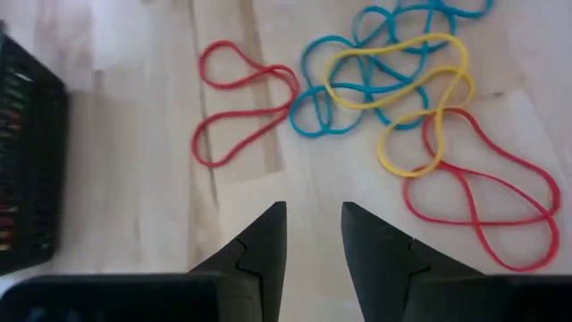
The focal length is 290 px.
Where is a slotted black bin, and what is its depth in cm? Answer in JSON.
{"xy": [32, 89], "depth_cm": 18.3}
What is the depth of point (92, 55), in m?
0.221
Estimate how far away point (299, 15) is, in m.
0.186
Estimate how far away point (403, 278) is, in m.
0.061
